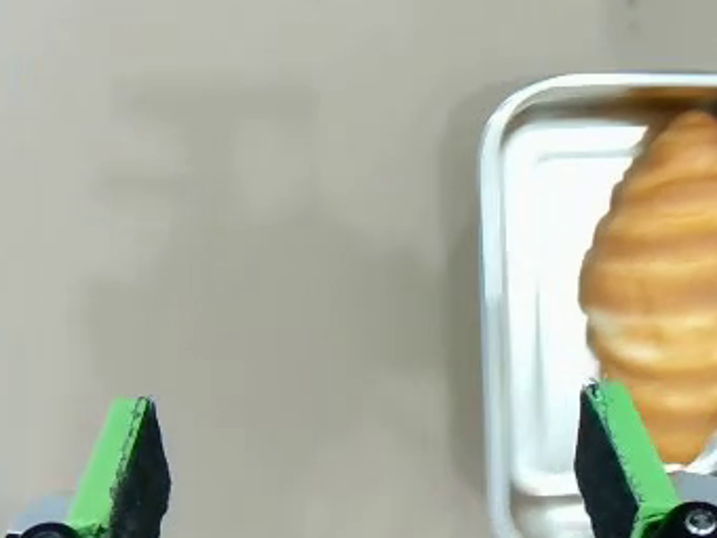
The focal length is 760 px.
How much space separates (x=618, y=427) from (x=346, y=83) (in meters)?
0.217

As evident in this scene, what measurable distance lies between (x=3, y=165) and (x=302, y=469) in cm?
19.3

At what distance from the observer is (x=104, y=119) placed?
31.8 cm

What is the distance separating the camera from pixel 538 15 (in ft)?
0.976

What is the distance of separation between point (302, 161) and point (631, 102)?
0.135 m

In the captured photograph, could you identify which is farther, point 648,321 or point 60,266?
point 60,266

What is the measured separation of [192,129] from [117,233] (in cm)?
5.7

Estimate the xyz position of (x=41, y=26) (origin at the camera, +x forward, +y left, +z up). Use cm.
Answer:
(31.5, 14.5, 10.7)

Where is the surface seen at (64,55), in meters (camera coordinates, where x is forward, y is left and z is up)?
(0.316, 0.132, 0.093)

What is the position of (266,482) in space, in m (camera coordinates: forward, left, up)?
(0.333, 0.041, -0.095)

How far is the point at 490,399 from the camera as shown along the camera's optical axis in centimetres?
27.2

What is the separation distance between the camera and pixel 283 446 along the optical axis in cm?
33.0

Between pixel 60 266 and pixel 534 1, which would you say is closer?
pixel 534 1

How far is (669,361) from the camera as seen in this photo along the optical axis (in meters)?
0.257

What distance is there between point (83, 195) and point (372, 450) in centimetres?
16.8

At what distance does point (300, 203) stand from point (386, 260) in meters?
0.043

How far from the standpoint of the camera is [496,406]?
0.892ft

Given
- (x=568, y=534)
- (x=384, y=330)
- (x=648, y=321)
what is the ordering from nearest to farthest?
1. (x=648, y=321)
2. (x=568, y=534)
3. (x=384, y=330)

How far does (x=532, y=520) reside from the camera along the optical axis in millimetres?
292

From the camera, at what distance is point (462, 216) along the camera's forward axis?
311mm

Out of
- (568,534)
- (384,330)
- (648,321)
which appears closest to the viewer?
(648,321)

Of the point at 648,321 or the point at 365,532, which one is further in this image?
the point at 365,532

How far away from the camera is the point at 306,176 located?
31.4 centimetres
